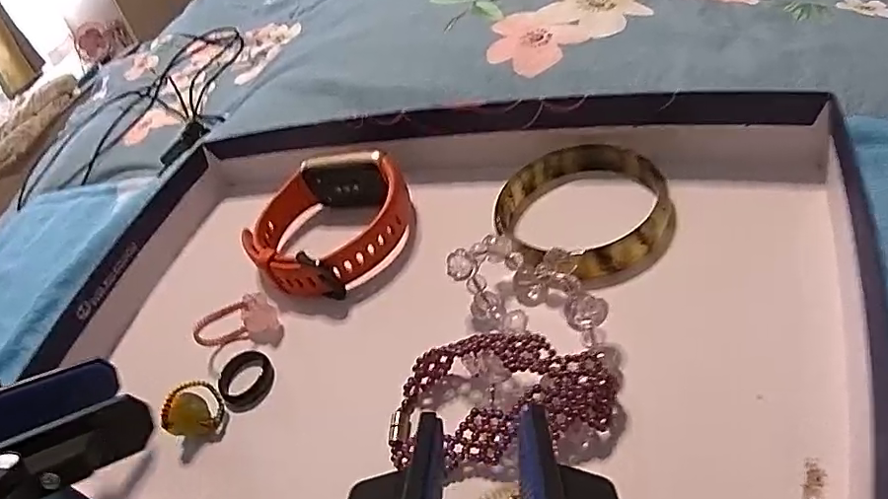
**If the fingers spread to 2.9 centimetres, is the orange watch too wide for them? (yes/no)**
yes

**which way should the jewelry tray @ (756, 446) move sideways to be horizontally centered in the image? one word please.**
left

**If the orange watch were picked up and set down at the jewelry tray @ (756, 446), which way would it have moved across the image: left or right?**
right

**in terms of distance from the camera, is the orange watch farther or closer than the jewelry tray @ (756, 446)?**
farther

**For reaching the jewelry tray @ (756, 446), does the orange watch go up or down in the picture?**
down

